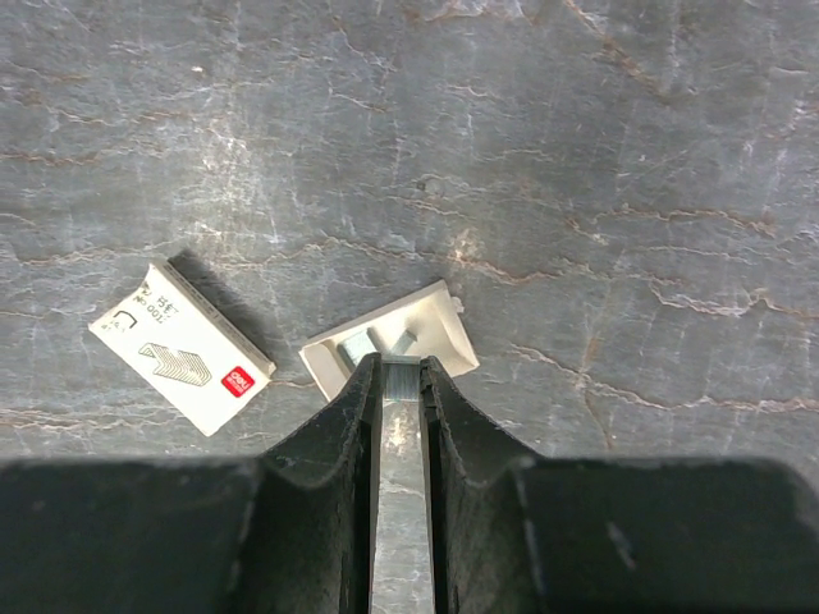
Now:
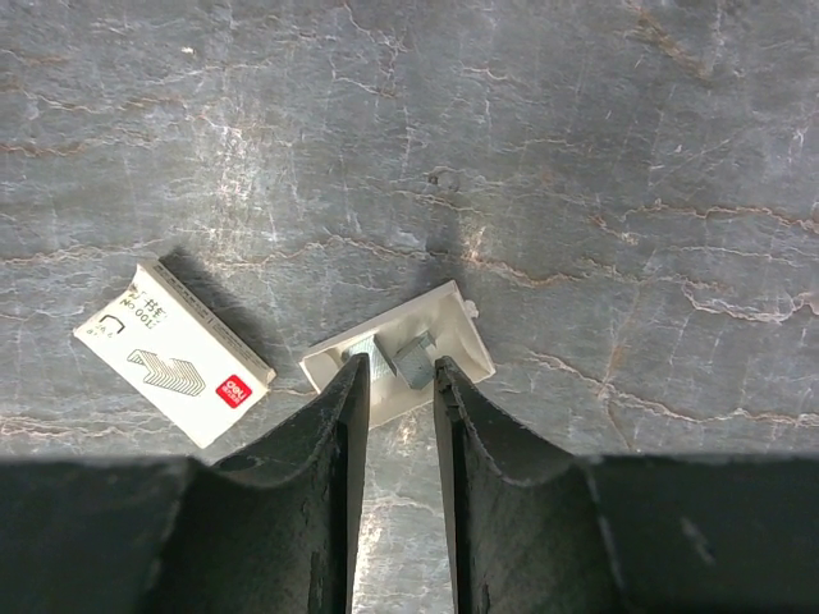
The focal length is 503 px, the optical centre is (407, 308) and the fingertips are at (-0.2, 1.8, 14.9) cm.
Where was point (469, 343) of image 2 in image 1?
[455, 338]
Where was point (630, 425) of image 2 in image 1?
[605, 413]
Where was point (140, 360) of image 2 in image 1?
[150, 352]
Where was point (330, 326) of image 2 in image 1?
[327, 322]
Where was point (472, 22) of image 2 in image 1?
[455, 45]
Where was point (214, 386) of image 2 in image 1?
[219, 377]
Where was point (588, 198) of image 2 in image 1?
[562, 203]
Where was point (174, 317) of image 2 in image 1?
[184, 313]
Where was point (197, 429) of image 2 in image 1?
[203, 418]
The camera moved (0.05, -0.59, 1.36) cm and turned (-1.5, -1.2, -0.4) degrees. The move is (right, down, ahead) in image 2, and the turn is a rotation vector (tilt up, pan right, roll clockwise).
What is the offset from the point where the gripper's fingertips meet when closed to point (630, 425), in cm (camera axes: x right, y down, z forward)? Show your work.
In image 1: (605, 413)
Lens distortion: small
Corrected for the turn = (605, 413) rotated by (1.5, 1.2, 0.4) degrees = (616, 402)
Parallax in y = 402 - 425 = -23 px
Pixels from centre = 402 - 308 = 94 px
Depth = (focal length * move down - pixels from centre * move ahead) / parallax = (503 * (-0.59) - 94 * 1.36) / (-23) = (-296.77 - 127.84) / (-23) = -424.61 / (-23) = 18.5 cm
Right of the camera = (x - centre x) * depth / focal length = (630 - 407) * 18.5 / 503 = 8.2 cm
Down from the camera = (y - centre y) * depth / focal length = (425 - 308) * 18.5 / 503 = 4.3 cm
Offset = (right, down, depth) - fingertips = (8.2, 4.3, 18.5) - (-0.2, 1.8, 14.9) = (8.4, 2.5, 3.6) cm
Between the fingers? no
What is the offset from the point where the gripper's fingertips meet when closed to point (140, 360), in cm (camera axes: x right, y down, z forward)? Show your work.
In image 1: (150, 352)
Lens distortion: small
Corrected for the turn = (150, 352) rotated by (1.5, 1.2, 0.4) degrees = (163, 337)
Parallax in x = 163 - 140 = 23 px
Pixels from centre = 163 - 407 = -244 px
Depth = (focal length * move right - pixels from centre * move ahead) / parallax = (503 * 0.05 - (-244) * 1.36) / 23 = (25.15 - (-331.84)) / 23 = 356.99 / 23 = 15.5 cm
Right of the camera = (x - centre x) * depth / focal length = (140 - 407) * 15.5 / 503 = -8.2 cm
Down from the camera = (y - centre y) * depth / focal length = (360 - 308) * 15.5 / 503 = 1.6 cm
Offset = (right, down, depth) - fingertips = (-8.2, 1.6, 15.5) - (-0.2, 1.8, 14.9) = (-8.0, -0.2, 0.6) cm
Between the fingers? no
